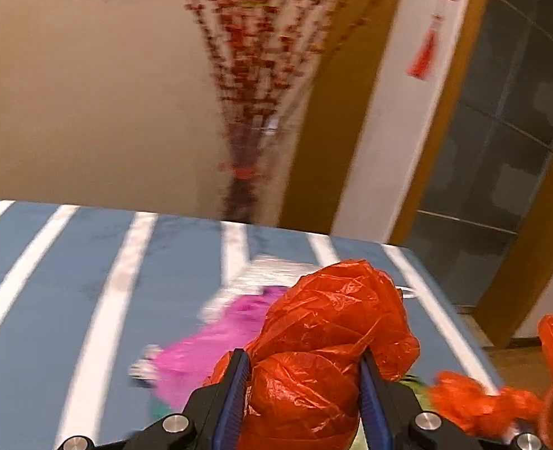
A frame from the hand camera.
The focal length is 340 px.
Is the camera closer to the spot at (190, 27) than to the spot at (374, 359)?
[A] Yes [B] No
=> [B]
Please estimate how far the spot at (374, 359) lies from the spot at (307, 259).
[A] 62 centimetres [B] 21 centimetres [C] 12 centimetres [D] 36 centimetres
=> [D]
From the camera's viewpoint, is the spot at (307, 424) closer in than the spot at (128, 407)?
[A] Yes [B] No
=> [A]
